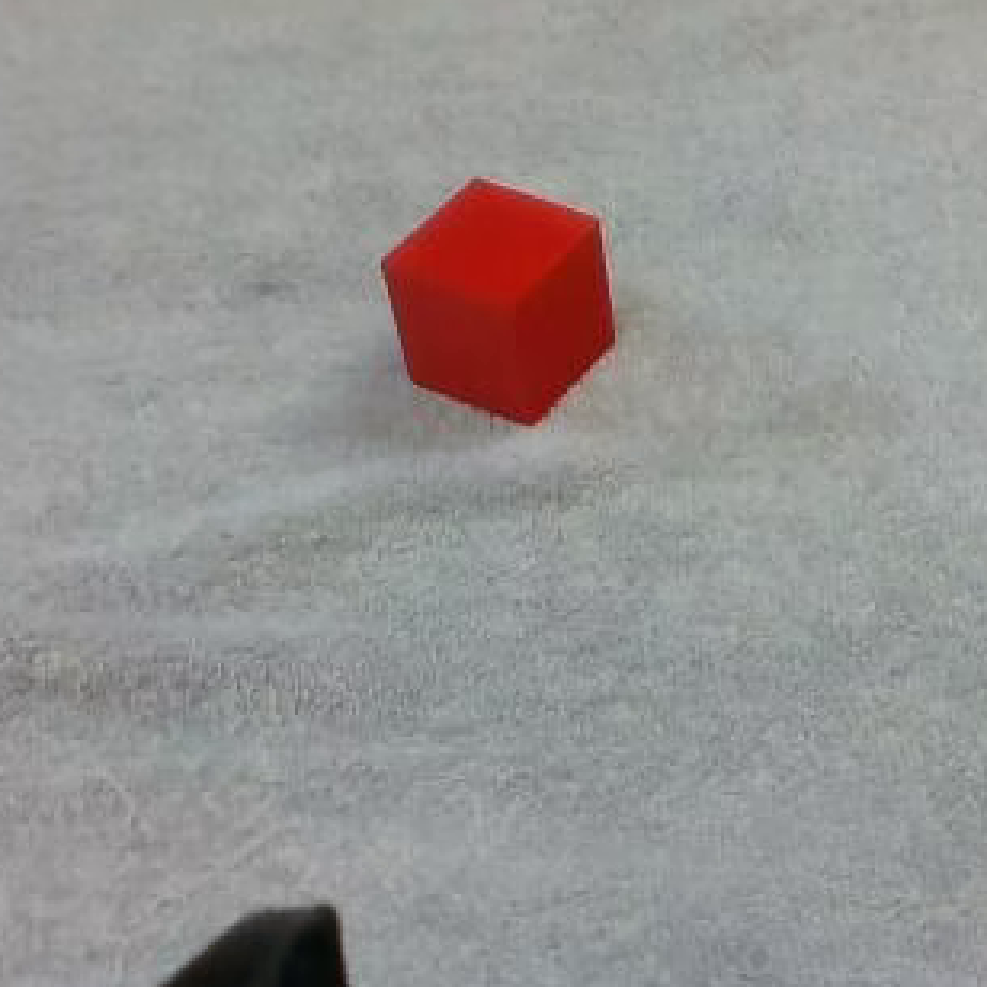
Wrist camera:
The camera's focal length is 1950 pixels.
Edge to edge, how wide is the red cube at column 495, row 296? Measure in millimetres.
61 millimetres
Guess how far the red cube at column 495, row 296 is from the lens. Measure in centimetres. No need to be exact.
47 centimetres
